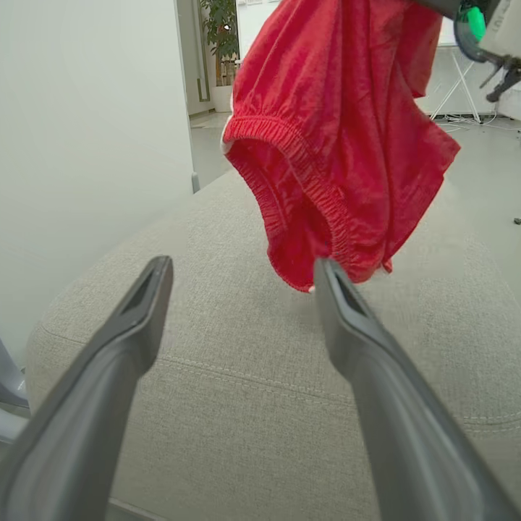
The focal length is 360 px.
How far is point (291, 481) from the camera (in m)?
0.28
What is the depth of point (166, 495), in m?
0.36
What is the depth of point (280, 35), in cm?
21.7
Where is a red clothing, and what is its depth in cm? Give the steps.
Position in the image: (339, 154)
Endpoints: (226, 155), (436, 125)
Size in pixels = sqrt((436 - 226)**2 + (155 - 125)**2) = 212 px
Physical size ~ 14.1 cm
Depth = focal length * physical size / size in pixels = 360 * 14.1 / 212 = 23.9 cm
